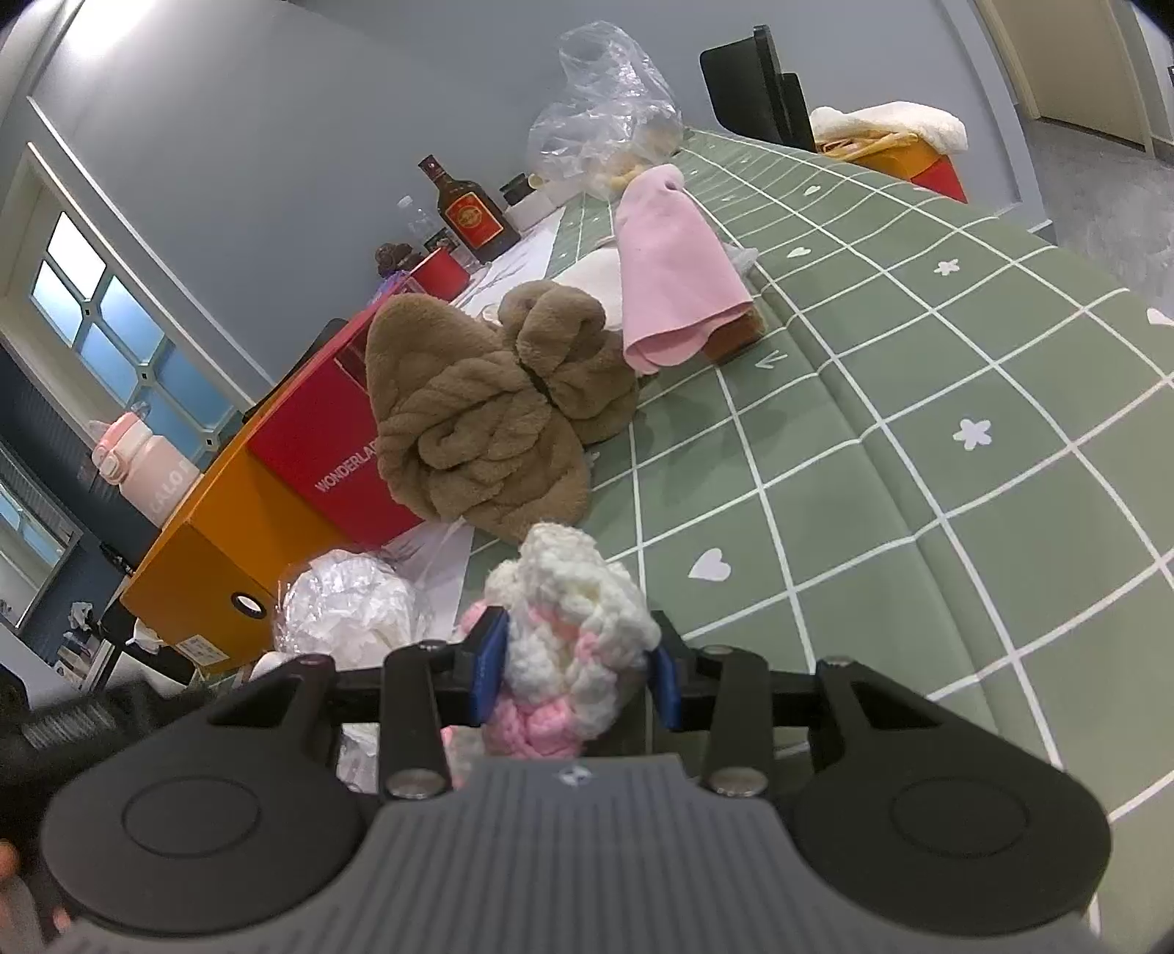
Question: Which way, left or right, should the red mug be dragged across the image to reach the pink cloth @ (679,279)?
Answer: Right

Question: From the camera's point of view, does the brown liquor bottle need to move closer or farther to get to the brown plush toy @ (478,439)?
Answer: Closer

Question: In the image, to move the red mug to the red WONDERLAB box @ (315,439), is the direction down or up?
Answer: Down

Question: To get the brown plush toy over to the pink cloth @ (679,279), would it have to go right or left in the image?
Answer: Right

Question: To bring the brown liquor bottle to the pink cloth @ (679,279), should the robot move it toward the left or the right side of the image?
Answer: Right

Question: The pink cloth @ (679,279) stays put while the brown liquor bottle is moved to it. Is that move closer to the camera or farther from the camera?
Answer: Closer

Question: Compared with the red WONDERLAB box @ (315,439), which side is the pink cloth @ (679,279) on in the image, left or right?
Answer: Right

